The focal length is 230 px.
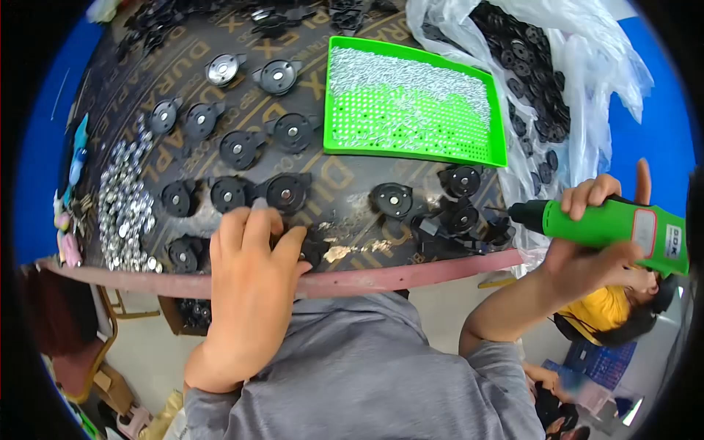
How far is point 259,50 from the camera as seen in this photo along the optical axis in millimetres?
216

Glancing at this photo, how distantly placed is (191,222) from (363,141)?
0.750 feet

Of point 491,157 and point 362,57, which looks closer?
point 362,57

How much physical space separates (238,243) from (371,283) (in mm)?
160

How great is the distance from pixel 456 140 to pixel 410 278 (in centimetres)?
19.2

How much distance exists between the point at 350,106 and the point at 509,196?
26.7 cm

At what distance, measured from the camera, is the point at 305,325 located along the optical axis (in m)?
0.30

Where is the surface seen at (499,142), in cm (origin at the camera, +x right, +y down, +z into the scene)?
(19.9, -11.3, 26.2)

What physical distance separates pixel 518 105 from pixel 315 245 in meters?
0.42

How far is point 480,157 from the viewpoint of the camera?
279 mm

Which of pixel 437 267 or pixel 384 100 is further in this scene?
pixel 437 267

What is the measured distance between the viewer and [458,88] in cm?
25.8

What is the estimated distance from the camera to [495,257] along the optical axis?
0.30 meters

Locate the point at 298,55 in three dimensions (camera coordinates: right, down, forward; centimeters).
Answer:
(-8.1, -21.8, 22.8)

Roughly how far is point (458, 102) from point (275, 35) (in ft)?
0.91

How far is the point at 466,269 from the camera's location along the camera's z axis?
29.4 cm

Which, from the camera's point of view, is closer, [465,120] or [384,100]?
[384,100]

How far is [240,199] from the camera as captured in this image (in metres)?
0.21

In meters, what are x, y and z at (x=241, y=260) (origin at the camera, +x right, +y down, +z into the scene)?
(-0.088, 0.028, 0.150)

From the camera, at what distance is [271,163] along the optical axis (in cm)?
23.7

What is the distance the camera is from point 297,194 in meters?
0.23
